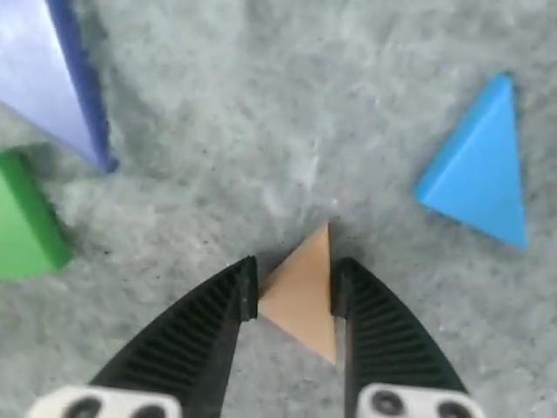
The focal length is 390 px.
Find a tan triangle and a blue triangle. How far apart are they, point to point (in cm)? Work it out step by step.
Tan triangle: pixel (299, 300), depth ≈ 12.6 cm
Blue triangle: pixel (482, 171), depth ≈ 10.6 cm
Offset in the image plane ≈ 6.2 cm
Depth offset = 12.6 - 10.6 = 2.0 cm
Distance = sqrt(offset in the image plane^2 + depth offset^2) = sqrt(6.2^2 + 2.0^2) = 6.5 cm
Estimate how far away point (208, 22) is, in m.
0.093
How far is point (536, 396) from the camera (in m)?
0.150
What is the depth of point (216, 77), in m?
0.099
